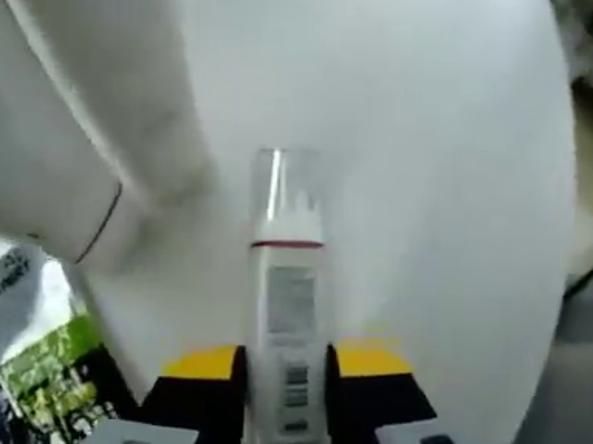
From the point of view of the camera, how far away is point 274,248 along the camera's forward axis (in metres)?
0.120

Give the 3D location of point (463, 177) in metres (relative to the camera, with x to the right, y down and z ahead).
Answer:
(0.099, -0.025, 0.175)

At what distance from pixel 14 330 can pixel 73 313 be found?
0.134 feet

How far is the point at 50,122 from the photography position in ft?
0.214

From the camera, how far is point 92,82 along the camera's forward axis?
0.070 metres

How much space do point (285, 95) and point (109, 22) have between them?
0.420ft

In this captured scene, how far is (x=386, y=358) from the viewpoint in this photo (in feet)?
0.304

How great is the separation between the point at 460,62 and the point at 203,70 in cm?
19.0

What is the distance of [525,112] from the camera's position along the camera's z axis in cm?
20.5

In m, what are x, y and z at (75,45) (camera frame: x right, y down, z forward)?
(-0.052, -0.042, 0.057)

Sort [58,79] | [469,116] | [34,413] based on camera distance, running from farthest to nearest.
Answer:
[469,116]
[34,413]
[58,79]

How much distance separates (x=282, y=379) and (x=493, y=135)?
19.8cm

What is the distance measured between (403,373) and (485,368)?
0.096m

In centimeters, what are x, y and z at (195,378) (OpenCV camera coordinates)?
(-2.8, 4.6, 8.5)

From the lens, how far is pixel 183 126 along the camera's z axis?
118 mm

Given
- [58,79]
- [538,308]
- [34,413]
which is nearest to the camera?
[58,79]

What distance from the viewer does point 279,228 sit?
4.88 inches

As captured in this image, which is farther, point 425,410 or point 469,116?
point 469,116

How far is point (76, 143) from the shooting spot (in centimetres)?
8.0

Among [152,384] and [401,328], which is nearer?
[152,384]

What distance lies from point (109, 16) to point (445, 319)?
0.581 feet

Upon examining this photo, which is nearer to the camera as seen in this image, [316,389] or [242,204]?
[316,389]

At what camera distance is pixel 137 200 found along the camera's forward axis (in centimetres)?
13.4
